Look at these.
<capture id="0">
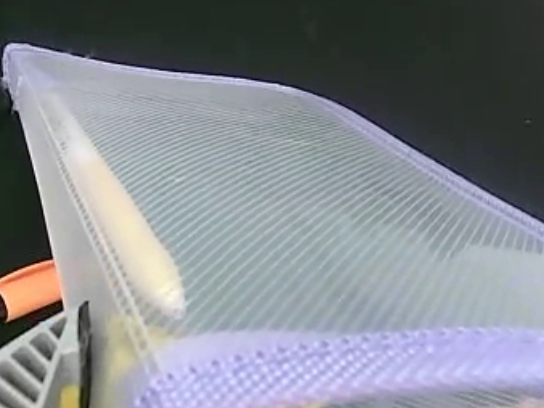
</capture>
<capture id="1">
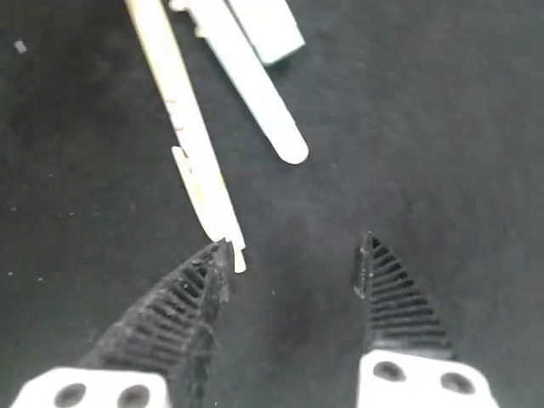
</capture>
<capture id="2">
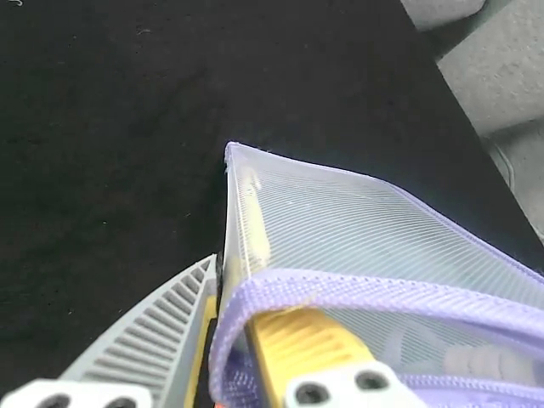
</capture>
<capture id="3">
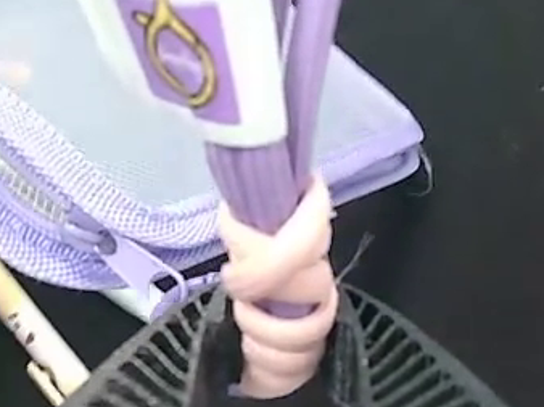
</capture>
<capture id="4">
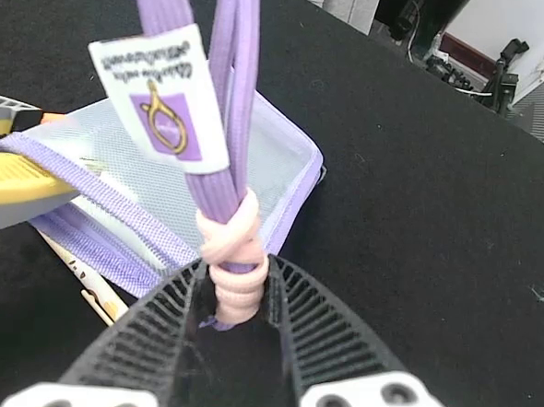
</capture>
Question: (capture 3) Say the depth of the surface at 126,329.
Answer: About 277 mm.

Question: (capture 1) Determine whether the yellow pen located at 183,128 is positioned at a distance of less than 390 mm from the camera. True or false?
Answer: True.

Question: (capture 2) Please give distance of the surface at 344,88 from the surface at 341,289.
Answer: About 288 mm.

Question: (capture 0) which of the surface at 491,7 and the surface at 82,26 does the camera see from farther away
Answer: The surface at 491,7.

